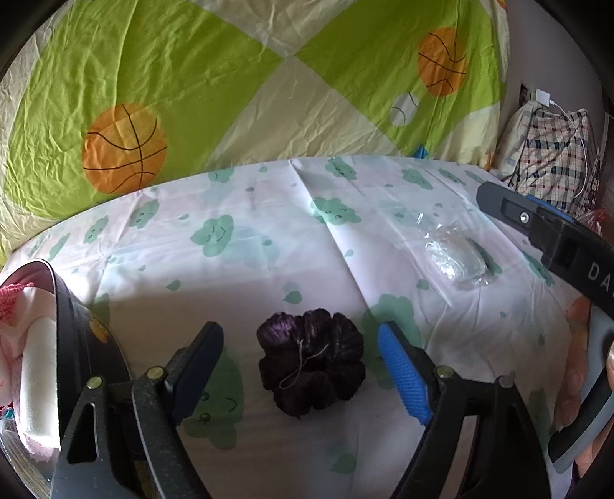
Between the spot at (378, 324) and the spot at (268, 253), which is further from where the shot was taken? Use a full sentence.
Checking the spot at (268, 253) against the spot at (378, 324), the farther from the camera turns out to be the spot at (268, 253).
Where along the depth axis is the spot at (323, 412), counting from the camera? Use a full sentence.
In camera coordinates, the spot at (323, 412) has a depth of 11.1 centimetres.
Estimate the distance between the camera and the spot at (208, 252). Use a full sentence.
The spot at (208, 252) has a depth from the camera of 20.3 centimetres.
How far into the scene is the spot at (299, 200), counting from the camera? Use a full sentence.
In this image, the depth of the spot at (299, 200) is roughly 26.1 centimetres.
Quick one: the spot at (195, 383) nearer the lens than the spot at (501, 276)? Return a boolean.
True
